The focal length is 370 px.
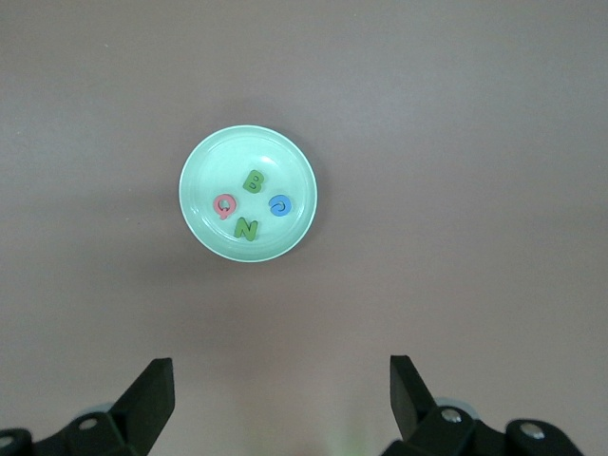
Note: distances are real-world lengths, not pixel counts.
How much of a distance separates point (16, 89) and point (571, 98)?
78.9 cm

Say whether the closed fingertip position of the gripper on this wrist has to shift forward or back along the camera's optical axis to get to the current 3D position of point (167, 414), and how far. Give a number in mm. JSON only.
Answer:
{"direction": "back", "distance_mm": 25}

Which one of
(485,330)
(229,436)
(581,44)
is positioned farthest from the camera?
(229,436)

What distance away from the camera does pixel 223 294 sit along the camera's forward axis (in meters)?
0.590

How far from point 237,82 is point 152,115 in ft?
0.436

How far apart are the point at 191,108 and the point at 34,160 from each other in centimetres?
24.9

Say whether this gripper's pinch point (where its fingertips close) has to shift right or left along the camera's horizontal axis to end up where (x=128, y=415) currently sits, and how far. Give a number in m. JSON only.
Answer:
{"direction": "left", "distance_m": 0.044}

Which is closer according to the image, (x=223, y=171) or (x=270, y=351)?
(x=223, y=171)

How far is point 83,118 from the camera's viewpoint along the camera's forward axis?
52.7cm

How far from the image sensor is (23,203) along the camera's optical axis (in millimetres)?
556

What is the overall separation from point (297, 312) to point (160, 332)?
23.2 cm

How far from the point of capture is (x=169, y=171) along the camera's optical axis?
0.545m

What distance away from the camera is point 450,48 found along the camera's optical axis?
505mm

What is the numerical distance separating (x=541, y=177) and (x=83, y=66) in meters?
0.682

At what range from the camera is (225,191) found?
54.9 cm

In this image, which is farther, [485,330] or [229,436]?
[229,436]

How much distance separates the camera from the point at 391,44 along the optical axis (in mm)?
504

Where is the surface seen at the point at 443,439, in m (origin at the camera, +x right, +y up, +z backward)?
(0.035, -0.054, -0.094)

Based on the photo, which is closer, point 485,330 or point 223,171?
point 223,171

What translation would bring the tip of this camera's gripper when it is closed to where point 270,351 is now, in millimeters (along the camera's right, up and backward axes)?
(-49, -145, -451)

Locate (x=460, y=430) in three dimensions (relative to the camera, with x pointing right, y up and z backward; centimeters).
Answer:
(4.1, -5.4, -9.7)

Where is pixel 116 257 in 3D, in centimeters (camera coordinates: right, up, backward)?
(-29.9, -4.5, -57.6)

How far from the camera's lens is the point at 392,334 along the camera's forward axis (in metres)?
0.607

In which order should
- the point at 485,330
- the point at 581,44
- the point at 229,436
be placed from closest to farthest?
the point at 581,44 < the point at 485,330 < the point at 229,436

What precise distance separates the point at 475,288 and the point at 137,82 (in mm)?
598

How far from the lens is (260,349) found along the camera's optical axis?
0.613 meters

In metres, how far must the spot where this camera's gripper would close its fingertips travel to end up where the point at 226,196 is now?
0.412
